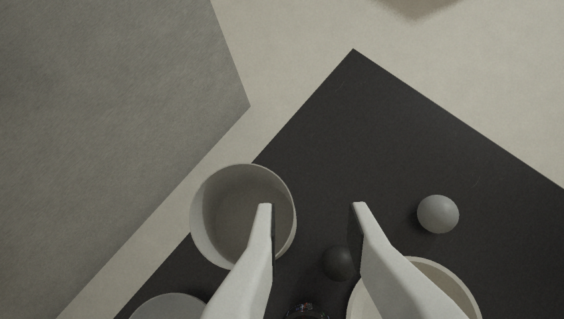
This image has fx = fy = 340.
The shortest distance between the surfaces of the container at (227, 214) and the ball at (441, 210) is 0.137 m.
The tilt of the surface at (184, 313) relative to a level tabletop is 2°.
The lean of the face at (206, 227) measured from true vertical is 1°.
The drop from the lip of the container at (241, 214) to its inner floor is 0.088 m.
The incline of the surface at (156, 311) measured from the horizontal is 43°.
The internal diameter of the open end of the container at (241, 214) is 0.099 m.
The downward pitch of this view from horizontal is 74°.
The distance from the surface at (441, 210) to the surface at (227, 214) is 0.242 m.
